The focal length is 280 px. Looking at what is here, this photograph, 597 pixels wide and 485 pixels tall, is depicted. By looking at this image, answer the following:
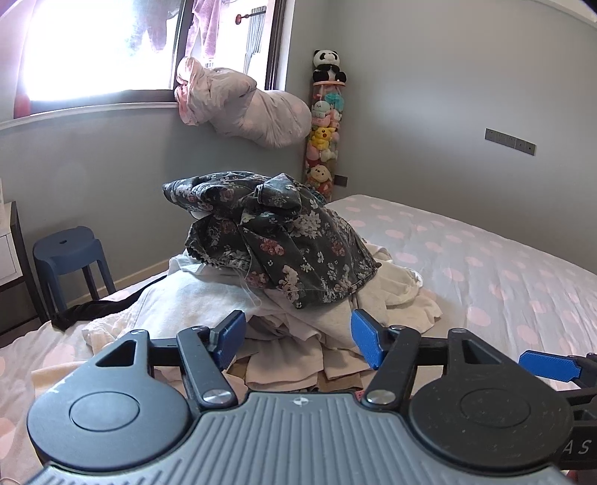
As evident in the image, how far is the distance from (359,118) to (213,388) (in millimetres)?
2330

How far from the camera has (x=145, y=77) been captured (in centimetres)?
106.9

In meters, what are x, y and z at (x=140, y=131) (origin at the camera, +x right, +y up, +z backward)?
(-0.727, 0.544, -1.040)

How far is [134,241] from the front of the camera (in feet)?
3.909

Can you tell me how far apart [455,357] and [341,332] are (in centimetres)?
29.3

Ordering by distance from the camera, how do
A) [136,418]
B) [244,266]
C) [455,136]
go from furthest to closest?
1. [455,136]
2. [244,266]
3. [136,418]

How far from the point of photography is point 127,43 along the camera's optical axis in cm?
90.0

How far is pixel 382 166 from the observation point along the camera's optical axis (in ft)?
6.793

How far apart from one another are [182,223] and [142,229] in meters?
0.250

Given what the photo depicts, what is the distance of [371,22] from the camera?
5.532ft

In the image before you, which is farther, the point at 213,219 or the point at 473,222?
the point at 473,222

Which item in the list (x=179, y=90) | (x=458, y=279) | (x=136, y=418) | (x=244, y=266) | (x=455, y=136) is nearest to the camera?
(x=136, y=418)

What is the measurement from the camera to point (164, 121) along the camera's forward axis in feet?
3.686

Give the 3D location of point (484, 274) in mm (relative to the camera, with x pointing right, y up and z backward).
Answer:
(550, -72, -697)

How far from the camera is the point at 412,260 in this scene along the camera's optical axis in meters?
0.737

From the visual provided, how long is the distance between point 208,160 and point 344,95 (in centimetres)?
133.0

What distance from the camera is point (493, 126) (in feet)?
4.932

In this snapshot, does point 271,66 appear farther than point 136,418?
Yes

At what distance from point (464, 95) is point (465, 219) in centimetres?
94.3

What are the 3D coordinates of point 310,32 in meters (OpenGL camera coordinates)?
(0.086, 1.773, -1.761)

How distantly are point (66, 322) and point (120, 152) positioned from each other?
0.933m

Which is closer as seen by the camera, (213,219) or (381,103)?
(213,219)

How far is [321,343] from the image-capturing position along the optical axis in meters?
0.408
